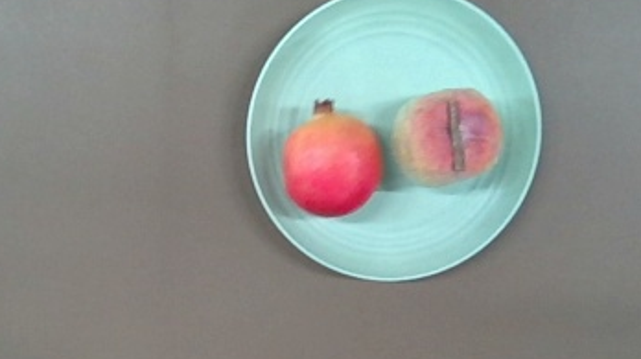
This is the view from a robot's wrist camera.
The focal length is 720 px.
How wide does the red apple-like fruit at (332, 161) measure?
7.2cm

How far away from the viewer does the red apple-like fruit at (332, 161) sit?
49.6cm

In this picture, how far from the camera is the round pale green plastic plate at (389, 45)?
55.0cm

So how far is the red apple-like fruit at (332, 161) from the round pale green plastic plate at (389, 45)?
12.3cm

